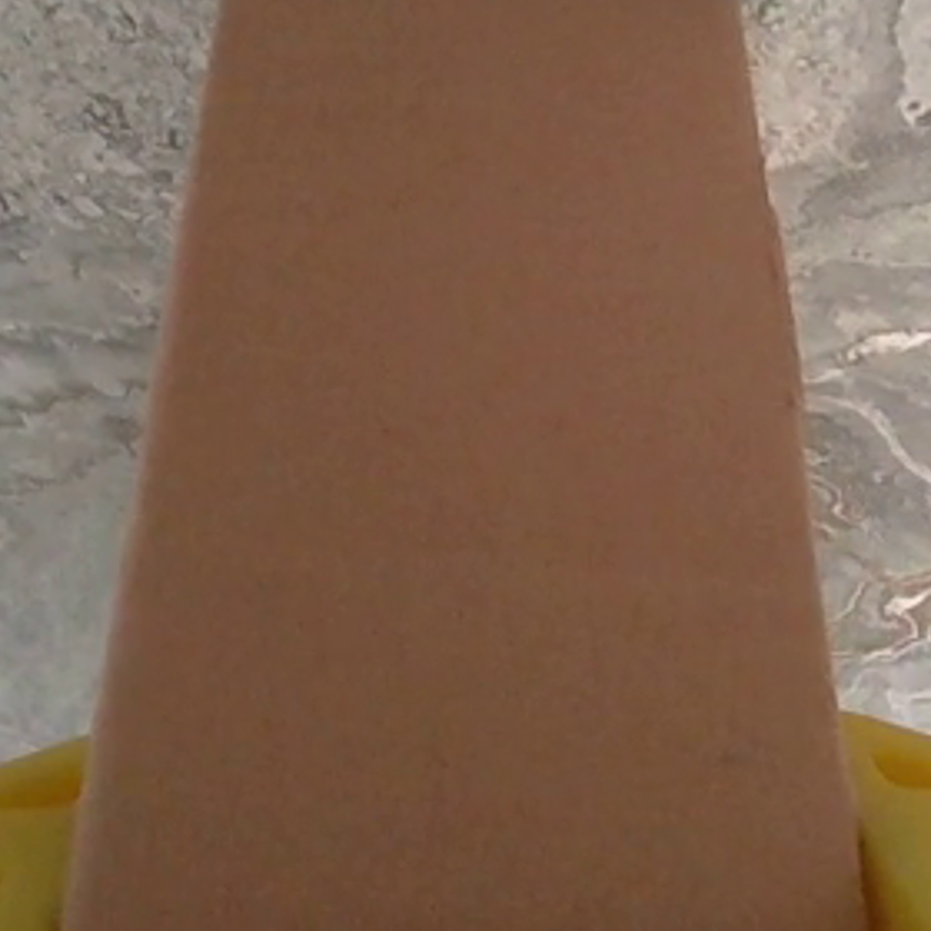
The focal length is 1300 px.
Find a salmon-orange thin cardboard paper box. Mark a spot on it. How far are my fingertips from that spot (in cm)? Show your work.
Where the fingertips would meet: at (484, 782), depth ≈ 9.3 cm
Salmon-orange thin cardboard paper box: at (470, 789), depth ≈ 6.9 cm
Ahead = object depth - fingertip depth = 6.9 - 9.3 = -2.4 cm
Right of the fingertips ≈ -0.1 cm
Down from the fingertips ≈ -0.9 cm
Distance = √(ahead² + right² + down²) = √((-2.4)² + (-0.1)² + (-0.9)²) = 2.6 cm
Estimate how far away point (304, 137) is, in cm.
9.0
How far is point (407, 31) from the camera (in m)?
0.096
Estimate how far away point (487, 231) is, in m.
0.086
